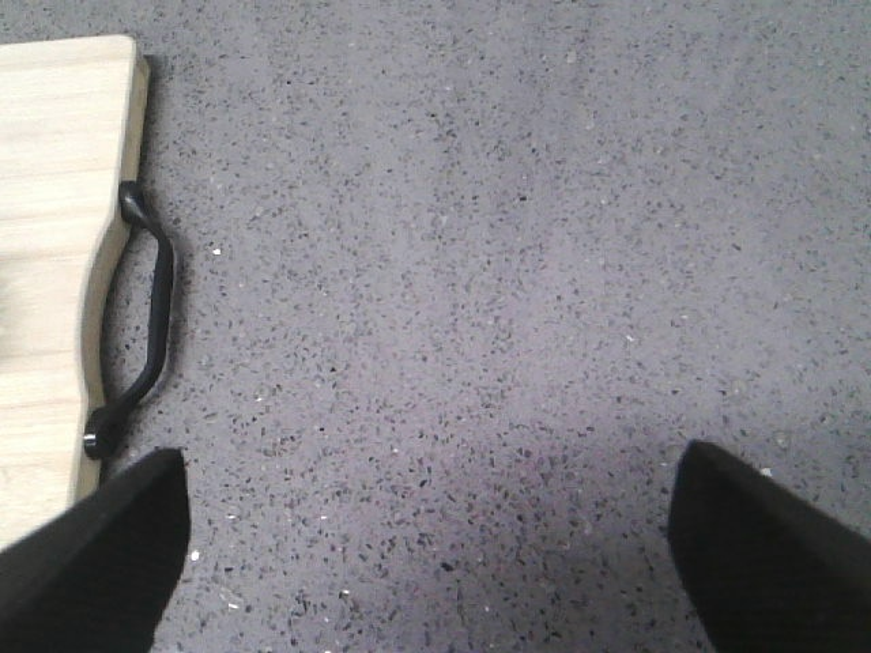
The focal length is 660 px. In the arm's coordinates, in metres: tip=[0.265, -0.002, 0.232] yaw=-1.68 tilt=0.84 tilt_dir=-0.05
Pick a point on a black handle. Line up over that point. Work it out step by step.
Black handle: pixel (104, 425)
Where the gripper would land: (468, 573)
Error right in the picture ≈ -0.122 m
Error up in the picture ≈ 0.050 m
Picture right, in the arm's axes = (cos(yaw), sin(yaw)) = (cos(-1.68), sin(-1.68)) = (-0.109, -0.994)
Picture up, in the arm's axes = (-sin(yaw), cos(yaw)) = (0.994, -0.109)
Move = error right × picture right + error up × picture up = -0.122 × (-0.109, -0.994) + 0.050 × (0.994, -0.109) = (0.063, 0.116) m
Goal = tip + move = (0.265, -0.002) + (0.063, 0.116) = (0.328, 0.114) m
Length of the move = √(0.063² + 0.116²) = 0.132 m
Lined up before moving (within 0.02 m)? 0.132 ≥ 0.02, so no
